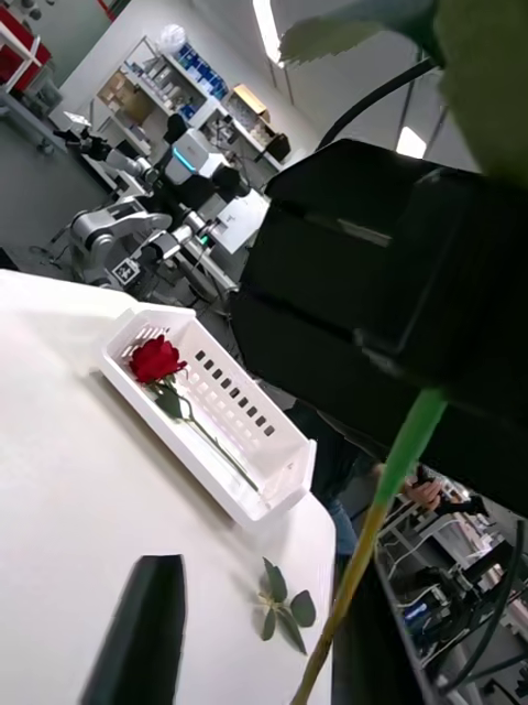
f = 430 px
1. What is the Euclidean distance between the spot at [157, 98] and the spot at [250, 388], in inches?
228.0 inches
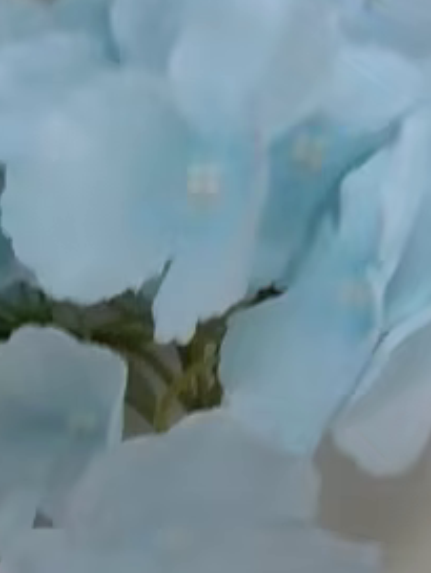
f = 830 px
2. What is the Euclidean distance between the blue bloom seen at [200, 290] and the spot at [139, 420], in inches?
3.2 inches
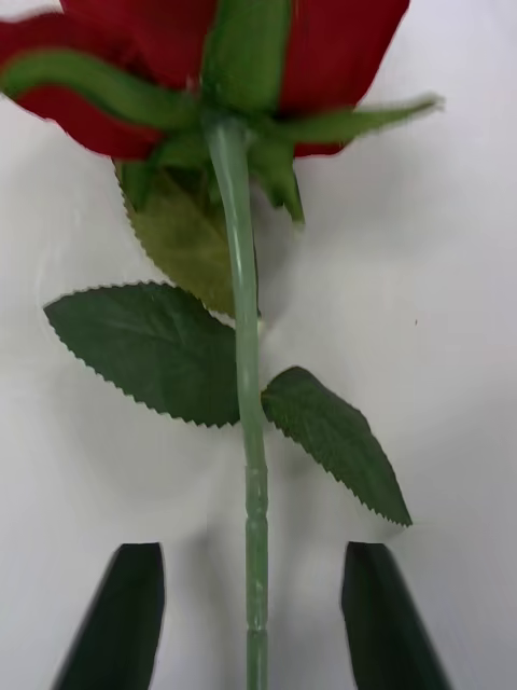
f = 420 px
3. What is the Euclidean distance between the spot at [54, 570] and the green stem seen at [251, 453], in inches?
2.6 inches
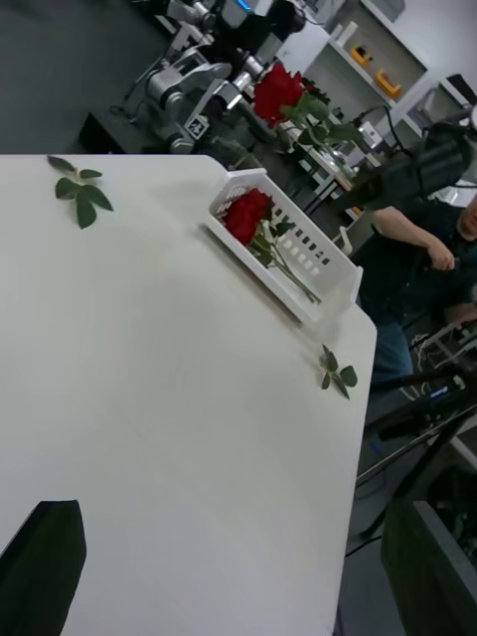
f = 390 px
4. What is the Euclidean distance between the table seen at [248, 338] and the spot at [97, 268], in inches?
10.8 inches
